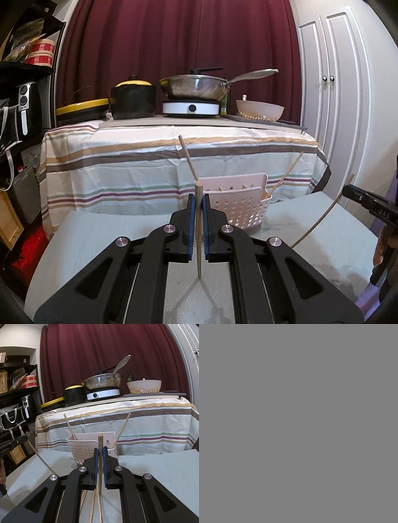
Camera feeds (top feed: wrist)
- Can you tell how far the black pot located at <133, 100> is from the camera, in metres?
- 0.548m
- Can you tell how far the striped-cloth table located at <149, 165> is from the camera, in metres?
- 0.469m
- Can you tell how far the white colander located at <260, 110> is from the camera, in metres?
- 0.561m
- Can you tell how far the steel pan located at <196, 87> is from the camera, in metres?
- 0.522m
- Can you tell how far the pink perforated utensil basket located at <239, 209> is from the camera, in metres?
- 0.313m
